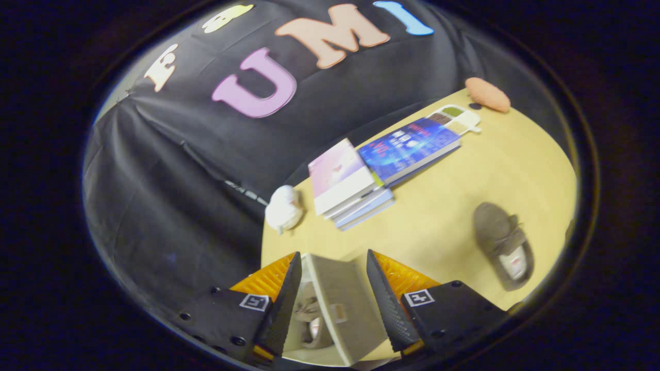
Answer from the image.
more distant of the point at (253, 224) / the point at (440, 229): The point at (253, 224)
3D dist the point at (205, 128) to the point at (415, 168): 86.2 centimetres
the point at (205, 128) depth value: 55.5 centimetres
